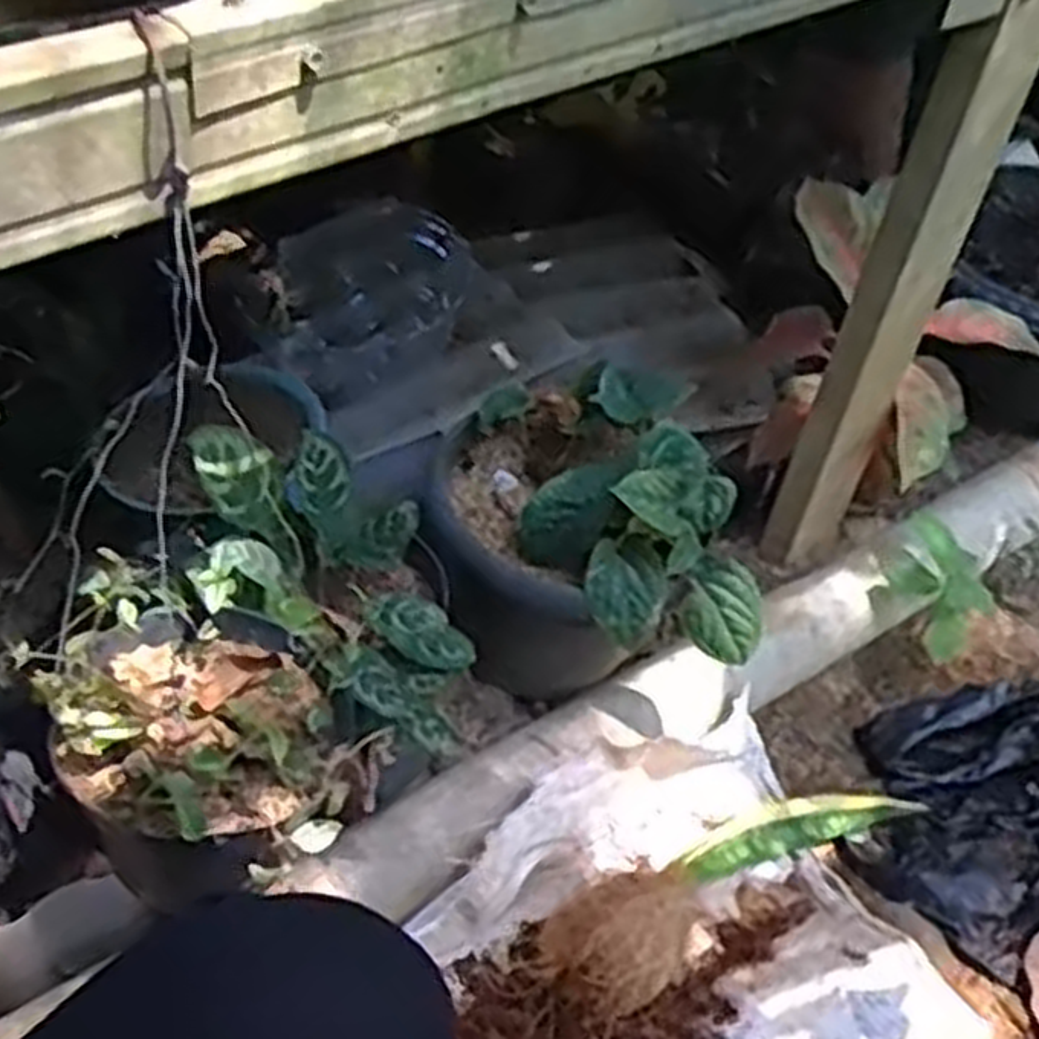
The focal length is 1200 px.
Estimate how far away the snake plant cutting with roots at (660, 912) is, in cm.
98.2
